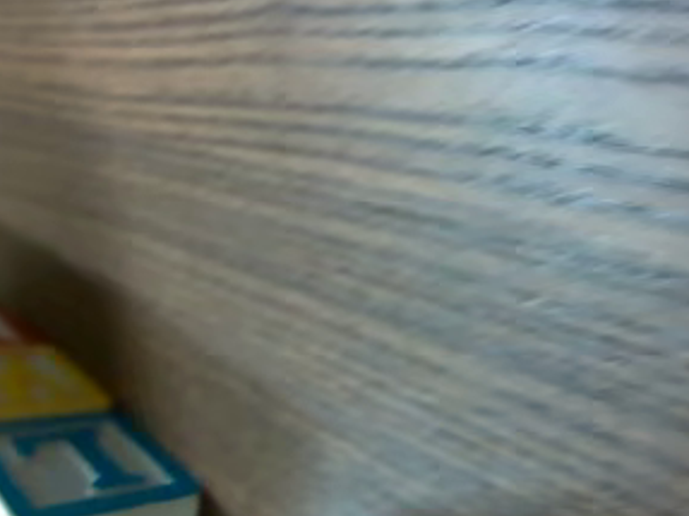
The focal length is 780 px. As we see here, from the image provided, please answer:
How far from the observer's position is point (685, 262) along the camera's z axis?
70 mm

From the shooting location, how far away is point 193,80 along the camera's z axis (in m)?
0.124

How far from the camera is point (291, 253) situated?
0.107 metres

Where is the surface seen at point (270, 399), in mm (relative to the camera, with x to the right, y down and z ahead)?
(-11, 20, 109)

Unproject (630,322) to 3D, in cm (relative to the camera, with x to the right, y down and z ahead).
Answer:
(2.6, 0.6, 7.3)

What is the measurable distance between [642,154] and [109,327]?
10.1 centimetres

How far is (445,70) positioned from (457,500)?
1.87 inches

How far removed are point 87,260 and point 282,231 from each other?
0.058 metres

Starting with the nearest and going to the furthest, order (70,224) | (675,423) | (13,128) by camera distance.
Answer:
(675,423)
(70,224)
(13,128)

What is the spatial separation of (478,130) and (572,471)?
3.6cm

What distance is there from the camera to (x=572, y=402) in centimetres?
7.7

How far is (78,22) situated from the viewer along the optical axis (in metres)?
0.153

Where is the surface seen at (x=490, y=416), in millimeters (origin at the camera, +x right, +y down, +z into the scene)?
(15, 17, 83)

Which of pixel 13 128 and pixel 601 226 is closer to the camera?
pixel 601 226

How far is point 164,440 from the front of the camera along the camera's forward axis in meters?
0.128

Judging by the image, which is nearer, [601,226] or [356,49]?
[601,226]

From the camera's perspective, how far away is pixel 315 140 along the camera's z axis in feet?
0.340

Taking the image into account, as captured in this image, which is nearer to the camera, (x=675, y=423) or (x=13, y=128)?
(x=675, y=423)

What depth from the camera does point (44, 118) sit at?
0.533ft

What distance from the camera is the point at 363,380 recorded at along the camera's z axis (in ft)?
0.316

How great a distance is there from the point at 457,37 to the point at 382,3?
0.013 m

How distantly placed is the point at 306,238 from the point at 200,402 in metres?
0.035

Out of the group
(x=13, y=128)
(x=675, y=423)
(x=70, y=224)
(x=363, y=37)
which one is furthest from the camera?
(x=13, y=128)
